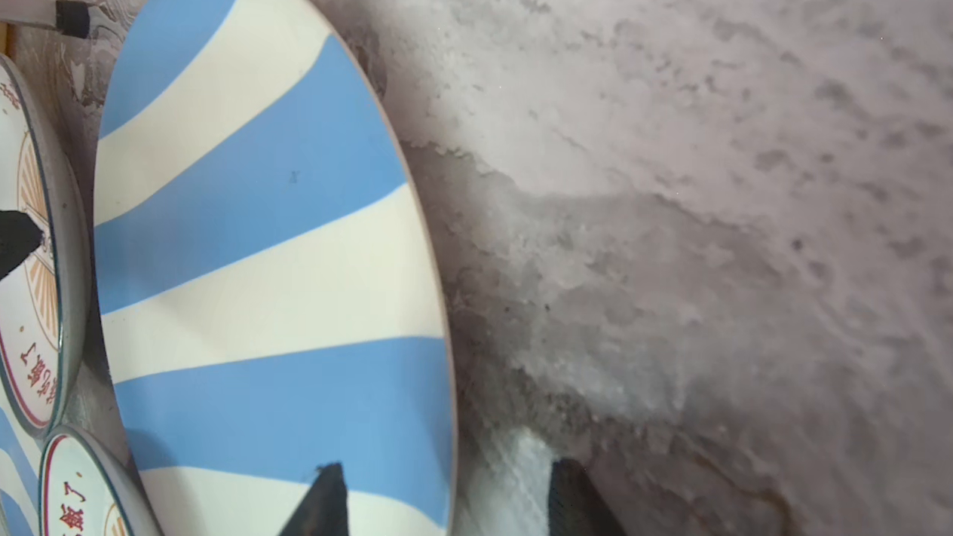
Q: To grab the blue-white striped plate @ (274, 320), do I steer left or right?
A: Left
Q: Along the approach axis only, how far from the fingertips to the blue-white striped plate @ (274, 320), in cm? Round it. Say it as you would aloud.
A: Six centimetres
